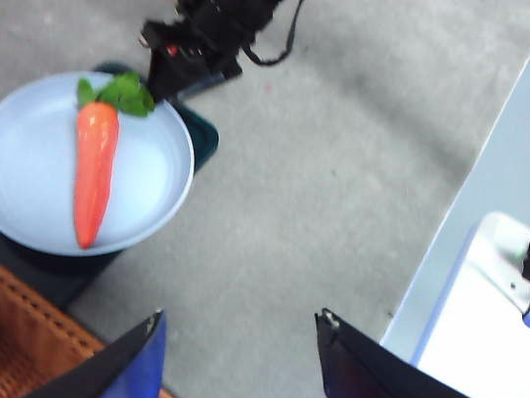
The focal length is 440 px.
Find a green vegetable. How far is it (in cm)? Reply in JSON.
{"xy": [123, 93], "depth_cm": 44.2}
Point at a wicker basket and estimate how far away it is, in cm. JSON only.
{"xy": [13, 361], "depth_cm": 35.0}
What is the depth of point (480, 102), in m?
0.587
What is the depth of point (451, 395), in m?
0.072
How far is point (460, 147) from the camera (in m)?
0.546
